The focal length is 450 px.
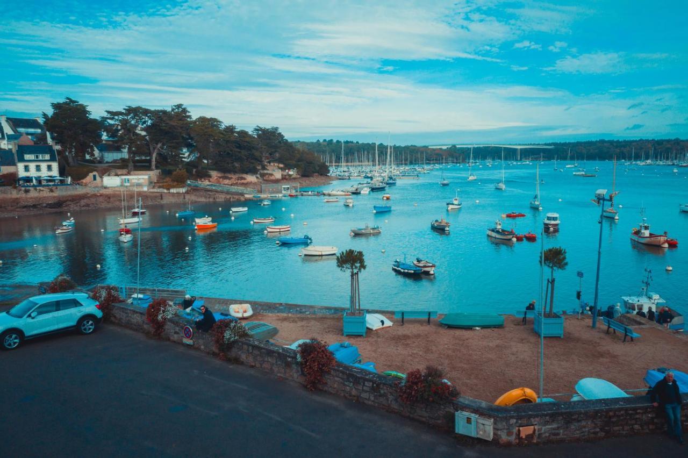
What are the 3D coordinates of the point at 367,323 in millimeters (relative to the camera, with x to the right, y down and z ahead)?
(919, 3646, 17422)

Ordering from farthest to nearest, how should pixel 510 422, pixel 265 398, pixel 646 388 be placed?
pixel 646 388, pixel 265 398, pixel 510 422

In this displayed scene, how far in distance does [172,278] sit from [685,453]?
34.1 meters

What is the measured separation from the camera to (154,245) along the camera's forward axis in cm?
4791

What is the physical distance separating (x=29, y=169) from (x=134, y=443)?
3215 inches

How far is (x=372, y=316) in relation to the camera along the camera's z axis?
17.8 m

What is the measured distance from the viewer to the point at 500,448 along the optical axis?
23.3 ft

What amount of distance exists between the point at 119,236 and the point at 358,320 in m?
43.9

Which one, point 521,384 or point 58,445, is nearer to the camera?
point 58,445

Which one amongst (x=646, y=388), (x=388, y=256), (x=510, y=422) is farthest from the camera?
(x=388, y=256)

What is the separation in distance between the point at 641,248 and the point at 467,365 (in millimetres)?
41616

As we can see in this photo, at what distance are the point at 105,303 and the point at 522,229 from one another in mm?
53766

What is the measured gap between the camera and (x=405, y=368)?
1304cm

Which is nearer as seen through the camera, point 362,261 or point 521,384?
point 521,384

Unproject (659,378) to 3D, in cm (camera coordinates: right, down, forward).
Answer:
(682, 323, 980)

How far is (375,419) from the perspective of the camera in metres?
8.11

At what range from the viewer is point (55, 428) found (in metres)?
7.81

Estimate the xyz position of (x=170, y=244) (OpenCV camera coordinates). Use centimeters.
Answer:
(-1870, 165, 4875)

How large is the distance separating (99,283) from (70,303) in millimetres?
23516

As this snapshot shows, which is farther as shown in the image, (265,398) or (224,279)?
(224,279)

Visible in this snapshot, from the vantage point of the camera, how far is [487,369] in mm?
12883

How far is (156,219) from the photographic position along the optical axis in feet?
216

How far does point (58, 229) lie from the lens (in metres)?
53.3
